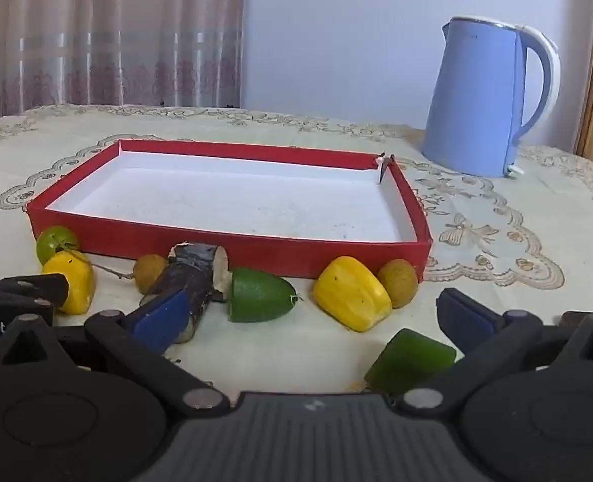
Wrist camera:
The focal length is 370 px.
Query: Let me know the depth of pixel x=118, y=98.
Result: 40.1in
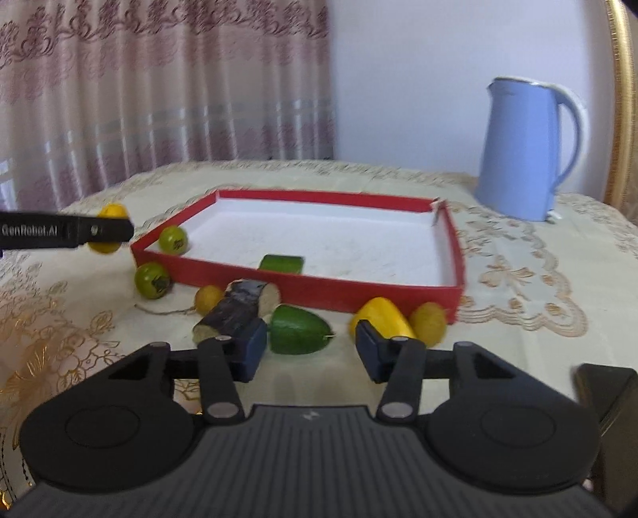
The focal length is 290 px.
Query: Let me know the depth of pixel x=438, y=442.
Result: 1.7in
